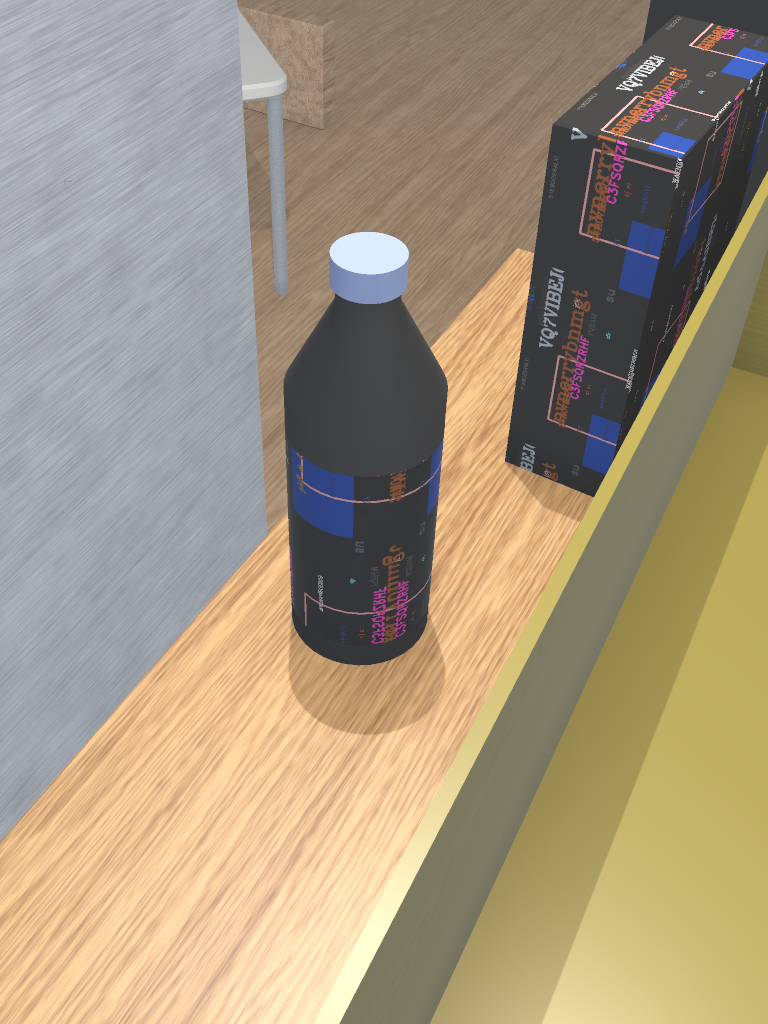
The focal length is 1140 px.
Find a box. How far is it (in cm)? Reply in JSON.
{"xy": [631, 238], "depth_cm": 52.9}
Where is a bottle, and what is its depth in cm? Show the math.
Position in the image: (363, 461)
Edge pixels: (286, 448), (442, 448)
Span in the image = 442 − 286 = 156 px
True span ≈ 6.6 cm
Depth = focal length × true span / span in the image = 1140 × 6.6 / 156 = 48.2 cm
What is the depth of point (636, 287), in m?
0.544
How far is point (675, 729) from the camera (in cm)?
52.5
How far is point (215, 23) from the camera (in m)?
0.813
